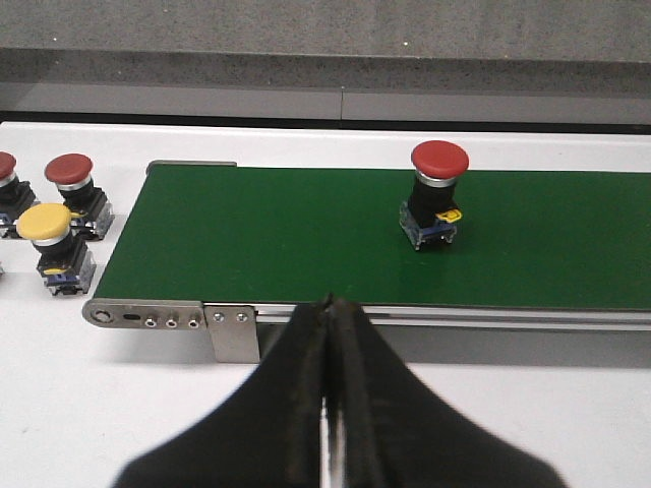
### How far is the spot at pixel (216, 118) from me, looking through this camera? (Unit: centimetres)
60.6 cm.

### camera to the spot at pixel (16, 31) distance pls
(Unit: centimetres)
Roughly 56.6 cm.

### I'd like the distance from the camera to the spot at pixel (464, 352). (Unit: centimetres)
Its depth is about 38.6 cm.

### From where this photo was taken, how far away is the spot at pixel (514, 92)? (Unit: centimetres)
Close to 56.7 cm.

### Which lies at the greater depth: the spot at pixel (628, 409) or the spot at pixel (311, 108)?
The spot at pixel (311, 108) is further.

